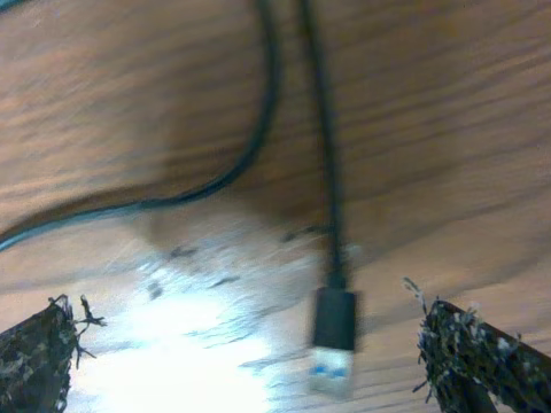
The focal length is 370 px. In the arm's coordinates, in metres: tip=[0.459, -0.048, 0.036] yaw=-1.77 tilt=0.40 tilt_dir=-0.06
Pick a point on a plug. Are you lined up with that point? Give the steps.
Plug: pixel (333, 334)
Spot straight below the gripper: (247, 293)
Offset right in the image ~ 0.031 m
Offset up in the image ~ -0.012 m
Image right, in the arm's axes = (cos(yaw), sin(yaw)) = (cos(-1.77), sin(-1.77)) = (-0.198, -0.980)
Image up, in the arm's axes = (-sin(yaw), cos(yaw)) = (0.980, -0.198)
Move = offset right * image right + offset up * image up = 0.031 * (-0.198, -0.980) + (-0.012) * (0.980, -0.198) = (-0.018, -0.028) m
Target = tip + move = (0.459, -0.048) + (-0.018, -0.028) = (0.441, -0.076) m
Length of the move = sqrt((-0.018)**2 + (-0.028)**2) = 0.033 m
Lined up (within 0.02 m)? 0.033 >= 0.02, so no
